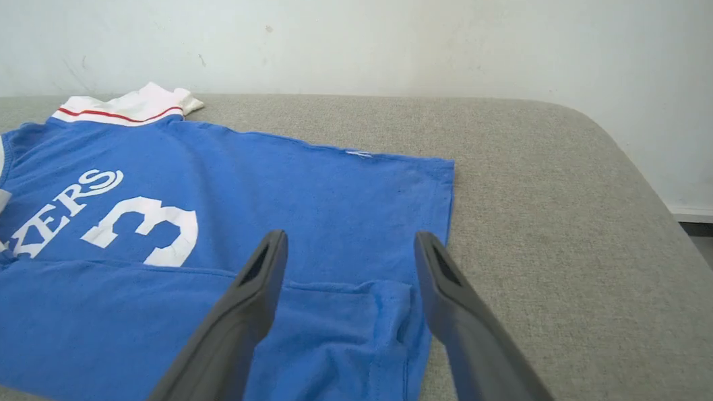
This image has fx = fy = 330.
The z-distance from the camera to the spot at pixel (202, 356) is 6cm.
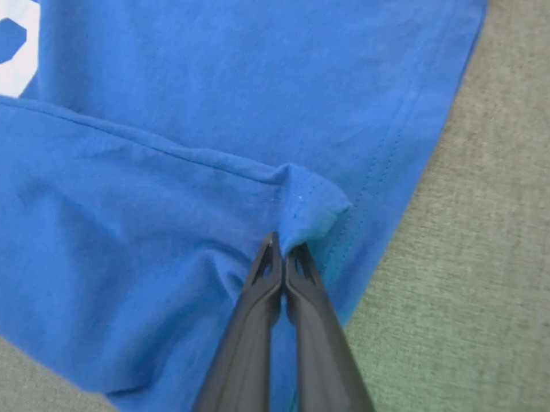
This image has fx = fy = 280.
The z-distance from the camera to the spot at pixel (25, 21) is 15cm.
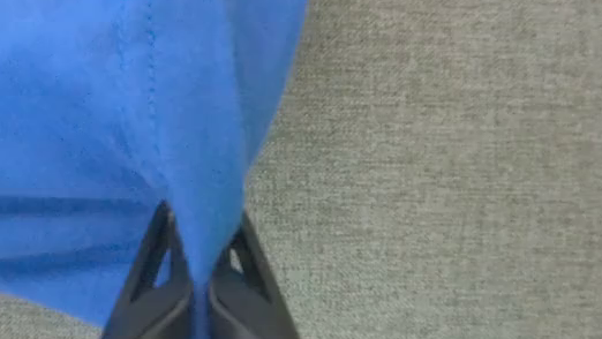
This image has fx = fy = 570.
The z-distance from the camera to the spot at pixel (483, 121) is 15cm.
